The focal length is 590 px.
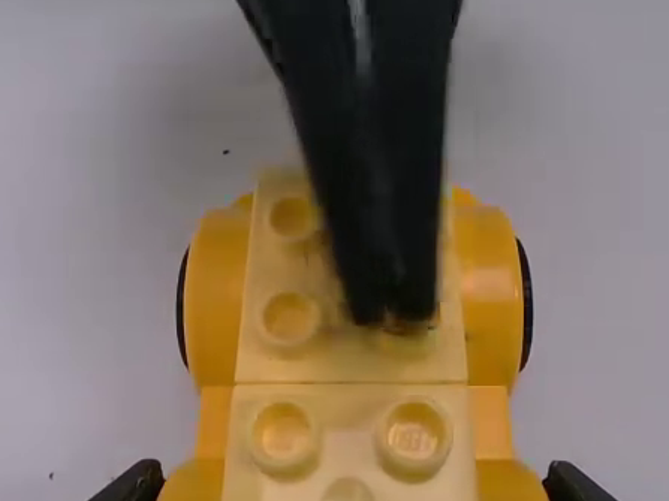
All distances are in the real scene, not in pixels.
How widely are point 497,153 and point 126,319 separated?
0.10 m

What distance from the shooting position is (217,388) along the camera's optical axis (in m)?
0.09

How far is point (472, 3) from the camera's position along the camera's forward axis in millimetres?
177

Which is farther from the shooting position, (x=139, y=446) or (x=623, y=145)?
(x=623, y=145)

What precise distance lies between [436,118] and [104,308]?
9.3 centimetres

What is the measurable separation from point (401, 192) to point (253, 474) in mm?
40

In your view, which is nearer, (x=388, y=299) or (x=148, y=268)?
(x=388, y=299)

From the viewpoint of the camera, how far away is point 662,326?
0.12 m

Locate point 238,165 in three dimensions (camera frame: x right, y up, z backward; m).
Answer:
(-0.024, 0.021, -0.148)

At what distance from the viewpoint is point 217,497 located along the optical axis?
3.00 inches

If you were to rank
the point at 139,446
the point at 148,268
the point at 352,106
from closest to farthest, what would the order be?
the point at 352,106 < the point at 139,446 < the point at 148,268

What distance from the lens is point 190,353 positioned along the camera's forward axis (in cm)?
9.4

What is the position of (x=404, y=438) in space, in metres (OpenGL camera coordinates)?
(0.009, -0.024, -0.074)

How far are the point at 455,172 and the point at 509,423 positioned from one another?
0.07 metres

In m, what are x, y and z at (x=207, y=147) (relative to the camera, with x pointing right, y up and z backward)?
(-0.032, 0.026, -0.152)

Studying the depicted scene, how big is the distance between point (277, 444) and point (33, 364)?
0.07 metres

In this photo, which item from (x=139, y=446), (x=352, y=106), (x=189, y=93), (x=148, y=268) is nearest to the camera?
(x=352, y=106)

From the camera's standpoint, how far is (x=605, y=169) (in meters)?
0.14

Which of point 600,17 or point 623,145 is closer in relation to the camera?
point 623,145

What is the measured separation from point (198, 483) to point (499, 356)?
0.162 ft

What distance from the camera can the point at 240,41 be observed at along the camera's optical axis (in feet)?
0.56

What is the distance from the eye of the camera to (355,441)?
74 millimetres

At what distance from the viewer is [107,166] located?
0.15 m
